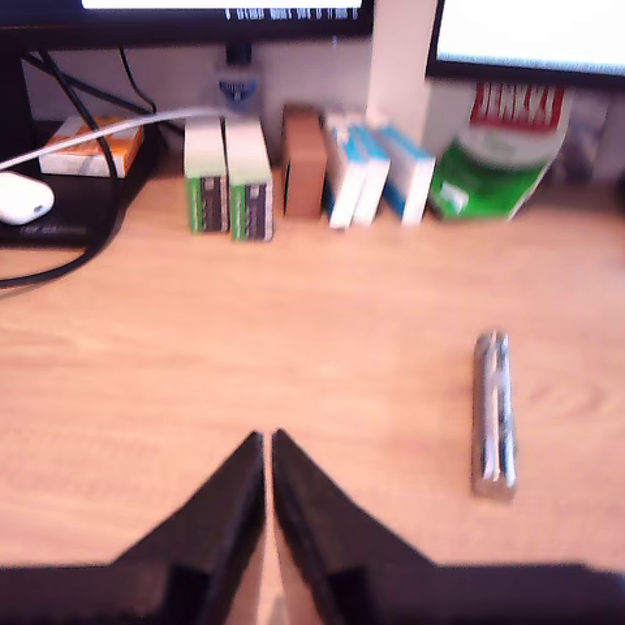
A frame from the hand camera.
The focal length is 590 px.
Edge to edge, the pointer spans 2 centimeters.
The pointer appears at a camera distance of 27 centimeters.
